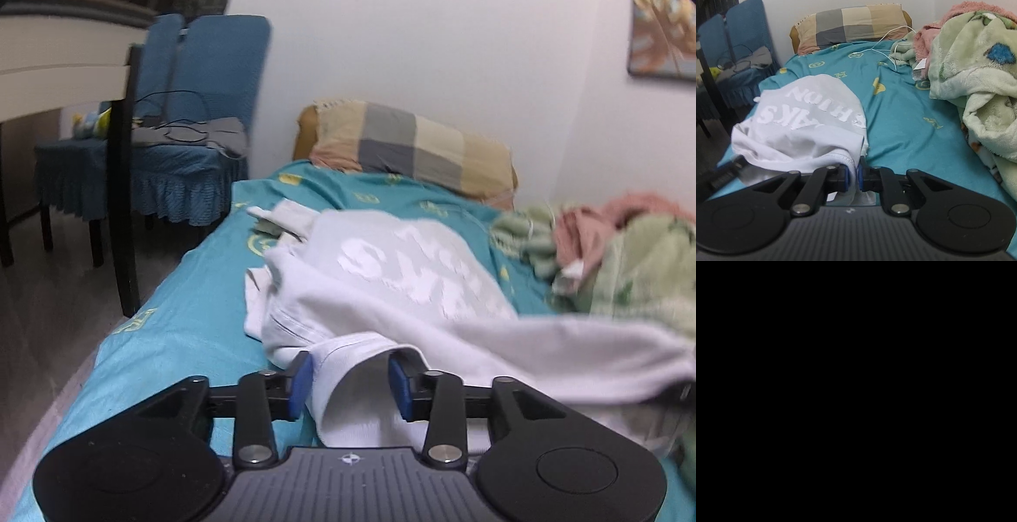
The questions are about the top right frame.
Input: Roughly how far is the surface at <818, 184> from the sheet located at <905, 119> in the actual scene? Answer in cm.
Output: about 33.6 cm
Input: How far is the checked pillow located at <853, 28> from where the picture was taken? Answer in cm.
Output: about 84.7 cm
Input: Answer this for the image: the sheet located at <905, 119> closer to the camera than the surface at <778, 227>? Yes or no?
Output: no
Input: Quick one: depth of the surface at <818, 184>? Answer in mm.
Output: about 76 mm
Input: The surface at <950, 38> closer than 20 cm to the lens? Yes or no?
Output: no
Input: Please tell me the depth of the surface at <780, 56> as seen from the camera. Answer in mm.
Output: about 1193 mm
